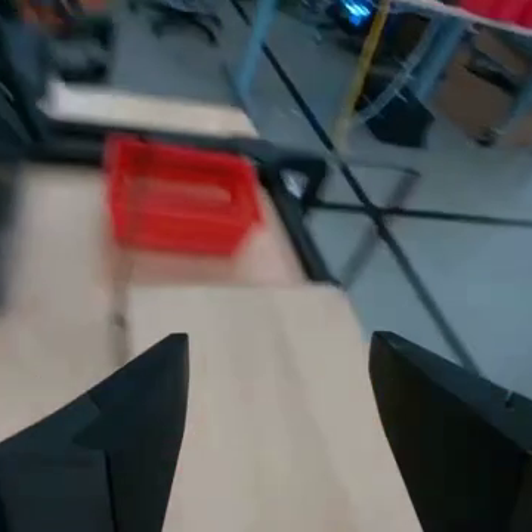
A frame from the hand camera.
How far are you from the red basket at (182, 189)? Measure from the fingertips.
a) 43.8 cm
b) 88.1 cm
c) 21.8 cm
a)
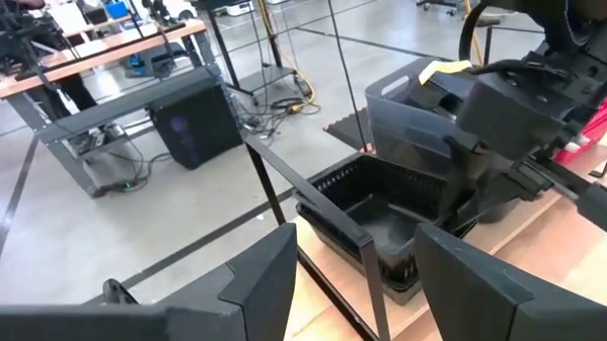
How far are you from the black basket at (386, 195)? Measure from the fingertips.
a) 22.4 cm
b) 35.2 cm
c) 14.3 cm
b)
